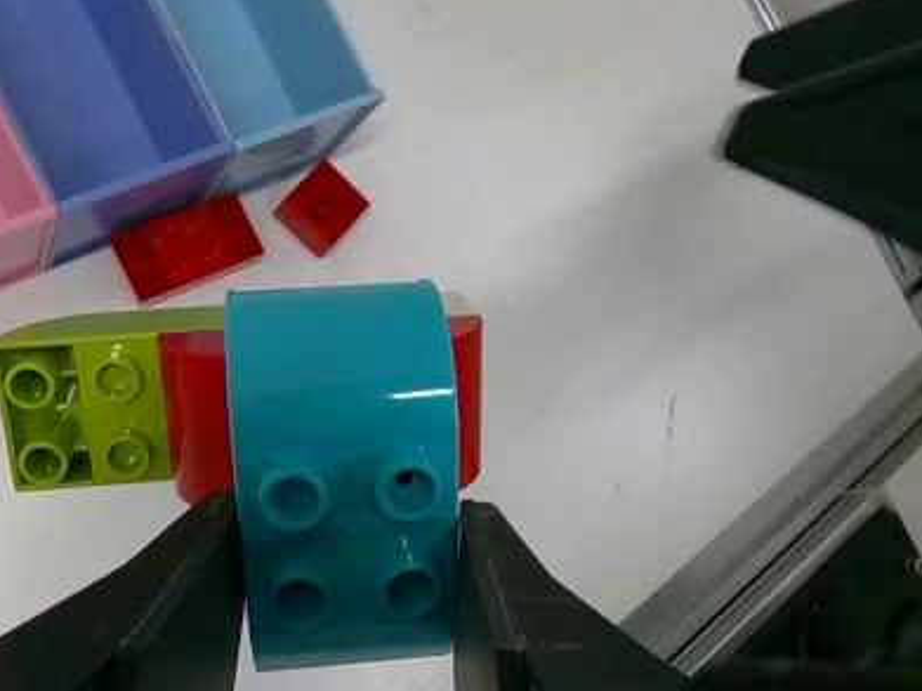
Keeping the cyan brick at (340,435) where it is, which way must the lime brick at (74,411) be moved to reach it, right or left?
right
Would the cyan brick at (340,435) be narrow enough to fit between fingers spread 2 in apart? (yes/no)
Yes
